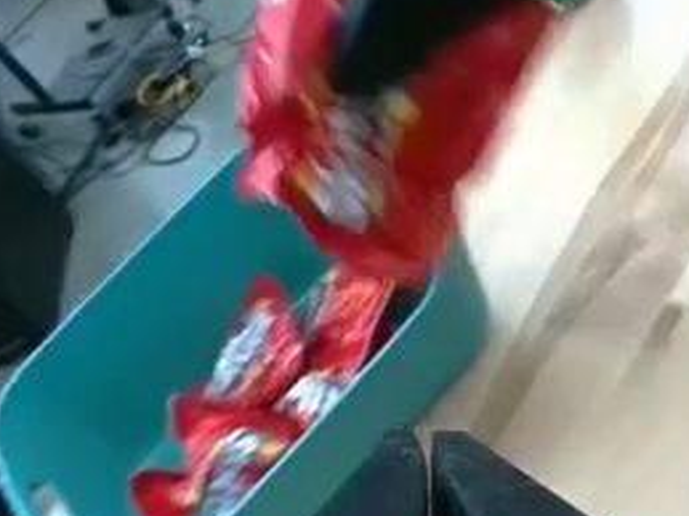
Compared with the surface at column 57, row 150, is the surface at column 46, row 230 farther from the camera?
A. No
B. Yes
A

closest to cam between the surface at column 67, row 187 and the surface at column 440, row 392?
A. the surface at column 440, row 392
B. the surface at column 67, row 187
A

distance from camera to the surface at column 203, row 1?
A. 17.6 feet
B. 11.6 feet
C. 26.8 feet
B

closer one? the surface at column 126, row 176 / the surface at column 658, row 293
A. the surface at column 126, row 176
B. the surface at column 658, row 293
B

